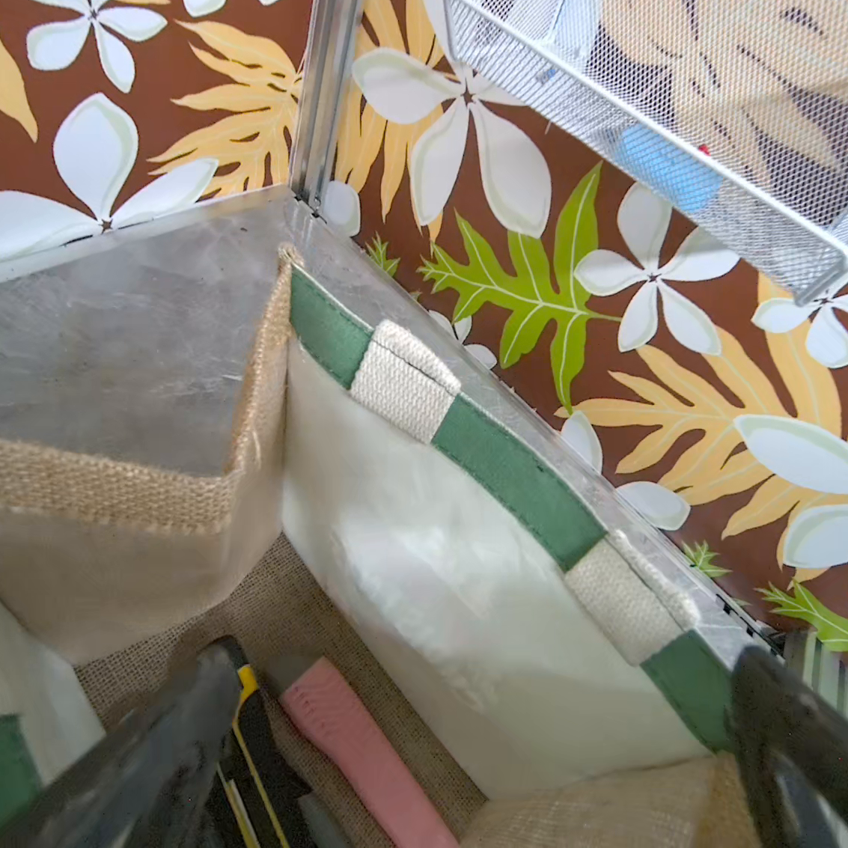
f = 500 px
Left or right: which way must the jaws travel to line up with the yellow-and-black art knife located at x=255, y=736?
Left.
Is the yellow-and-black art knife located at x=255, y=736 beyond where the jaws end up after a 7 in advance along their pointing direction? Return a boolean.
False
